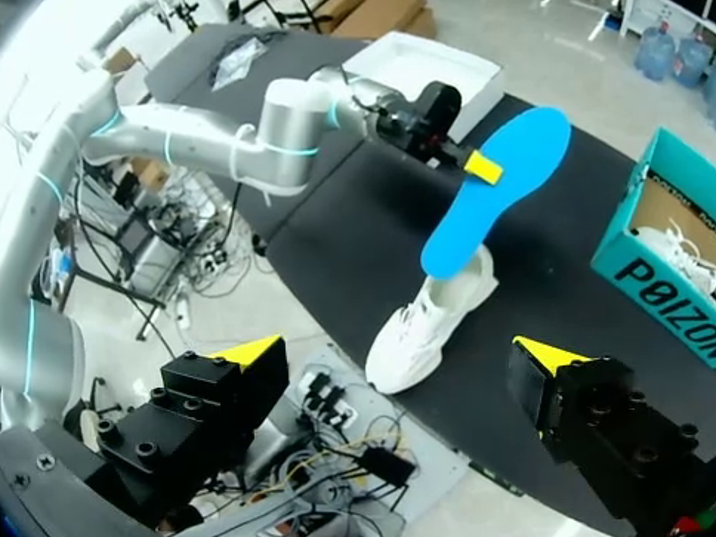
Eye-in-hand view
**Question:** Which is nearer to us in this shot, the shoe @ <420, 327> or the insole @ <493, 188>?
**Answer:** The insole

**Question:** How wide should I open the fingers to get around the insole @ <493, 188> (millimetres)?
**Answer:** Approx. 71 millimetres

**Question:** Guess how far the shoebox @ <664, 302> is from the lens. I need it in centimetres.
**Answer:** Approx. 38.5 centimetres

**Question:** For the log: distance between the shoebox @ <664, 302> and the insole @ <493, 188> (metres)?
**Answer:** Approx. 0.385 metres

